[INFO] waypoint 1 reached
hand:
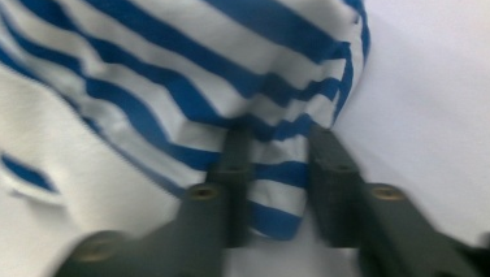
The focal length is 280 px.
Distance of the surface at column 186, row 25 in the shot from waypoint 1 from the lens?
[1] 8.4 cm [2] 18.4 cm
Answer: 1
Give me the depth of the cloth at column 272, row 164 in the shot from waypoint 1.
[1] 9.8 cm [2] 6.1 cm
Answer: 1
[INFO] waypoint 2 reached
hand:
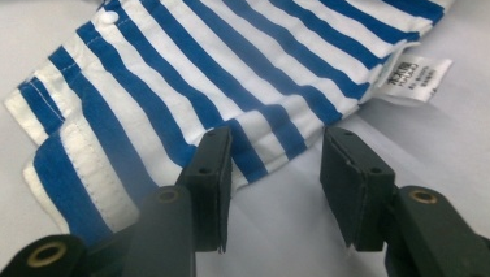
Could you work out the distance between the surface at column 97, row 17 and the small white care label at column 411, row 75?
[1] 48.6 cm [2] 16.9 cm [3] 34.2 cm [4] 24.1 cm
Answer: 2
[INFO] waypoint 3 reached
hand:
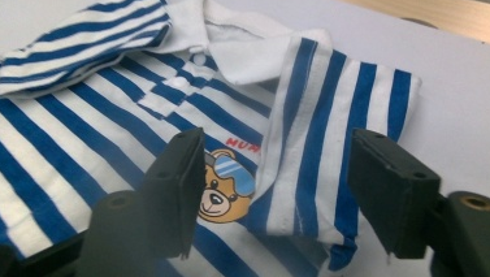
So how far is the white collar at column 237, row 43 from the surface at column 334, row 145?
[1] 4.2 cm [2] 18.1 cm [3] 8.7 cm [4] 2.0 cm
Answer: 3
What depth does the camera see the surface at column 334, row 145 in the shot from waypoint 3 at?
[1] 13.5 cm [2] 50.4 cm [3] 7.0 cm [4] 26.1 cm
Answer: 1
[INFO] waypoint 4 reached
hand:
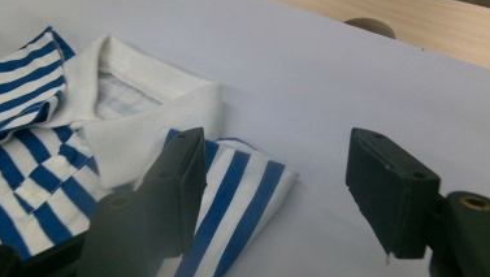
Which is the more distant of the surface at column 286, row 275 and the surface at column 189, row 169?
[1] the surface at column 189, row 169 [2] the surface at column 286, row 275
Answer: 2
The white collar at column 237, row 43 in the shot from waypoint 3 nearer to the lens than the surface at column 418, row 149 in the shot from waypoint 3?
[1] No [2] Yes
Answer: 1
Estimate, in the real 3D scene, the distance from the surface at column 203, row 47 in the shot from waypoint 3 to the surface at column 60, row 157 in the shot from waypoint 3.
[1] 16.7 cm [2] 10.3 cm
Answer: 2
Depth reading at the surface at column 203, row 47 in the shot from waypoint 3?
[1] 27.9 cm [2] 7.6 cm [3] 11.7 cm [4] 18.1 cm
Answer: 4
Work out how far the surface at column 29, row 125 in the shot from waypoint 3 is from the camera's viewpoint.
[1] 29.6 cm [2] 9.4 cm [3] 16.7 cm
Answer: 3
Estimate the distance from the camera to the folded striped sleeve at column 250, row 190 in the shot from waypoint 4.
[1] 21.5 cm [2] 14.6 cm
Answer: 2
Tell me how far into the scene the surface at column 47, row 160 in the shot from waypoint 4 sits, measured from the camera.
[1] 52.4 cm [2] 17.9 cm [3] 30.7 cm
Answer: 2
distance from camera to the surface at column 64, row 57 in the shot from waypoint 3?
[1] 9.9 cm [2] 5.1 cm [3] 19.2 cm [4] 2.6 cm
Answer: 3
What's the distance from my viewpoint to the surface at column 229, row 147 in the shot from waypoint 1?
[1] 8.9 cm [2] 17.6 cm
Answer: 1
